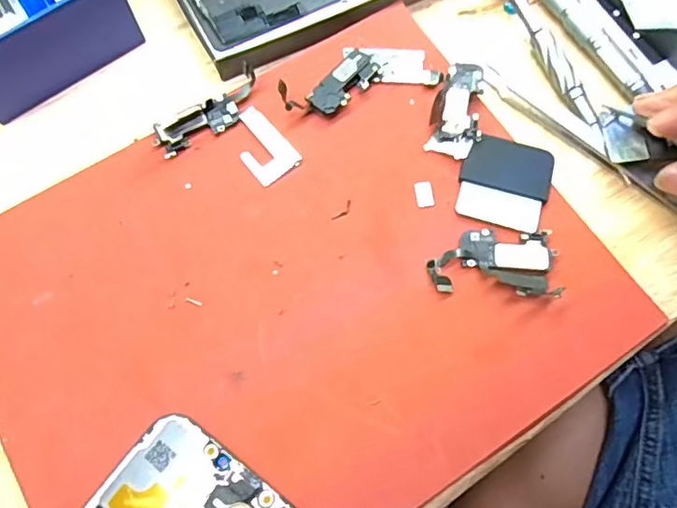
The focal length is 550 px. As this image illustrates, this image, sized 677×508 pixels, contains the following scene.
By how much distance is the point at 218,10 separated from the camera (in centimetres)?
27.7

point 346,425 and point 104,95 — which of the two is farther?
point 104,95

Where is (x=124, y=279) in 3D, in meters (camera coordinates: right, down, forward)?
(-0.089, 0.011, 0.228)

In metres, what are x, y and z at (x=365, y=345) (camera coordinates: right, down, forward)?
(0.011, 0.037, 0.223)

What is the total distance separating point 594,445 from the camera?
1.228ft

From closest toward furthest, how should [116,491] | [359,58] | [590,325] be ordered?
[116,491] < [590,325] < [359,58]

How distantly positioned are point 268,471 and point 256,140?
5.55 inches

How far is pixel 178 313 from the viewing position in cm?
22.6

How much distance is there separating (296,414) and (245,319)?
4.3cm

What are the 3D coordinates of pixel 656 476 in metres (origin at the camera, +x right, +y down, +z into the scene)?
(0.202, 0.141, 0.347)

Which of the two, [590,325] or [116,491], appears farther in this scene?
[590,325]

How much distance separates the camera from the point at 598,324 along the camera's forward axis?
0.22 metres

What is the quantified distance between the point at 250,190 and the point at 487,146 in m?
0.11

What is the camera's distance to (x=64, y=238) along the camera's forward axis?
236 mm

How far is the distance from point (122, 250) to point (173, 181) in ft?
0.12

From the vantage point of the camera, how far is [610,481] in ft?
1.20

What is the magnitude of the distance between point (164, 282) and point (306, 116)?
99mm

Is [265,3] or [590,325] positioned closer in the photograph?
[590,325]

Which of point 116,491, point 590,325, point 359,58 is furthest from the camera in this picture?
point 359,58

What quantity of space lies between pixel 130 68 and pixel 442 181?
0.538ft

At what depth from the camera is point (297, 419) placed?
0.697 feet

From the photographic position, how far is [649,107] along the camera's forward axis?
0.24 meters

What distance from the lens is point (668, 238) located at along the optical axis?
0.25 m
